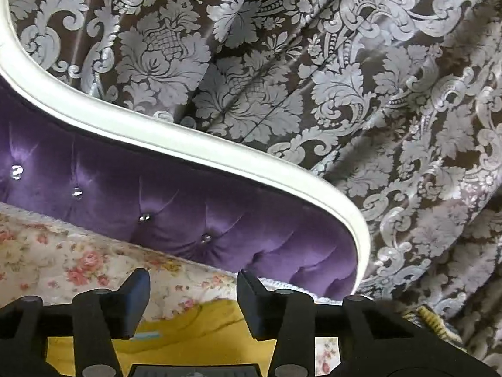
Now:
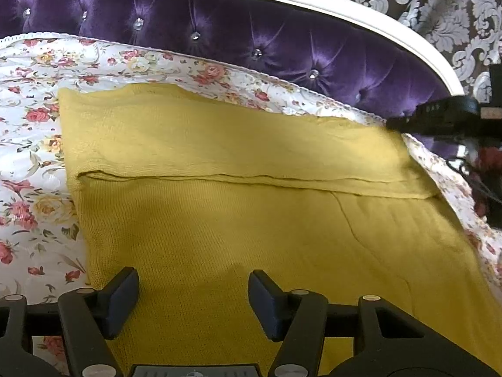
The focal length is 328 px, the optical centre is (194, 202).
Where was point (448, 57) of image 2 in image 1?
[359, 202]
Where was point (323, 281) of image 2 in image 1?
out of view
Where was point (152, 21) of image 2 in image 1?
[29, 176]
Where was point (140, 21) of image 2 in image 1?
[17, 168]
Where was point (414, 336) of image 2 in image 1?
on the gripper
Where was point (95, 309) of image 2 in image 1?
on the gripper
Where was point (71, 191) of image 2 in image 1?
out of view
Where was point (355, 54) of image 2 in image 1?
[254, 221]
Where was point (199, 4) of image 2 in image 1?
[84, 159]
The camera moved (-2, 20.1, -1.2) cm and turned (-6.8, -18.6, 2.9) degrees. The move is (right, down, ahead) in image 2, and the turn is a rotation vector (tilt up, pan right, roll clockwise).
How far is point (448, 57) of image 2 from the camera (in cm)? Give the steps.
In image 1: (359, 202)
Lens distortion: too large to triangulate
Depth ≈ 44.4 cm
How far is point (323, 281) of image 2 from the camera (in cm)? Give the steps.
In image 1: out of view, so can't triangulate
Depth ≈ 18.0 cm
